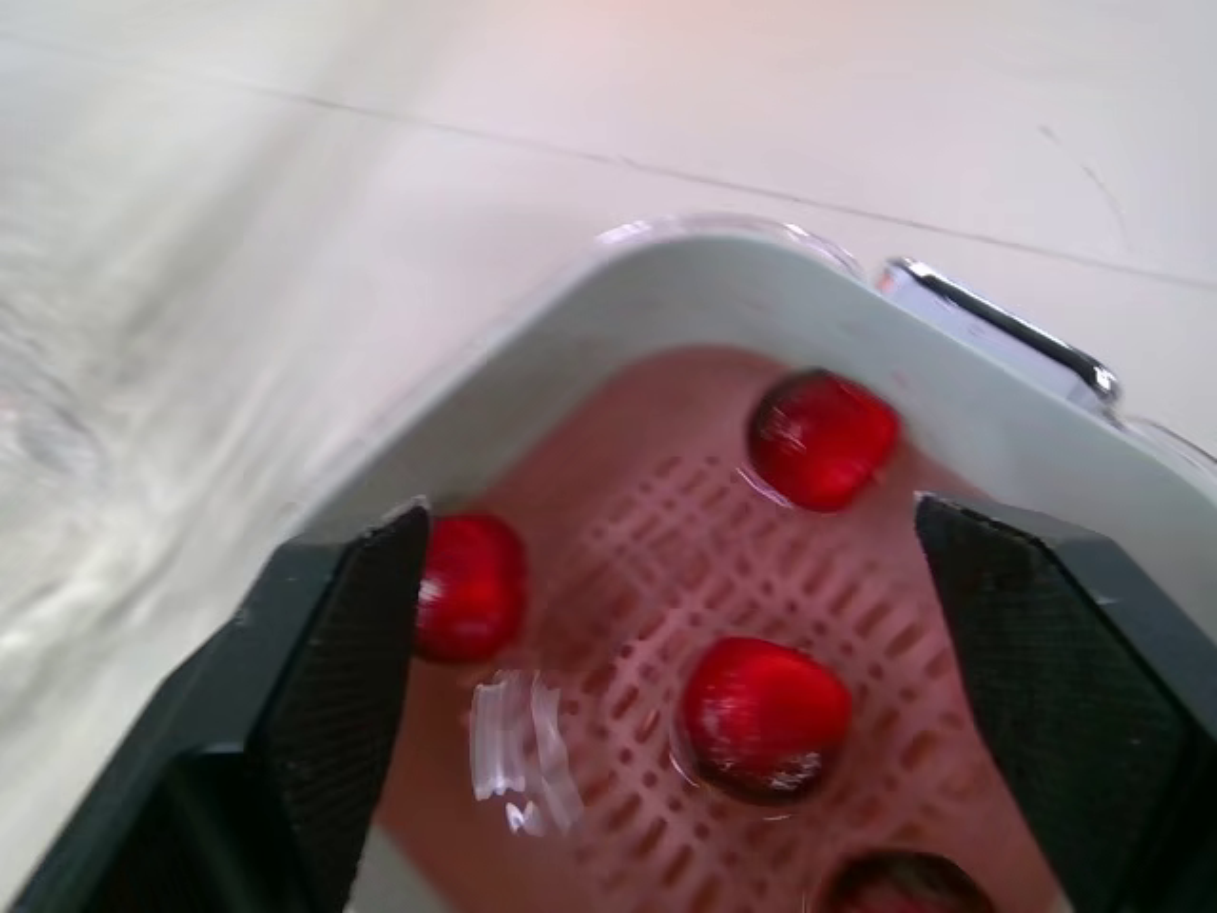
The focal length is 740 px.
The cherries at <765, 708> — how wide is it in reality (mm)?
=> approximately 29 millimetres
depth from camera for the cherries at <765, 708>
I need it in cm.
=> approximately 13.4 centimetres
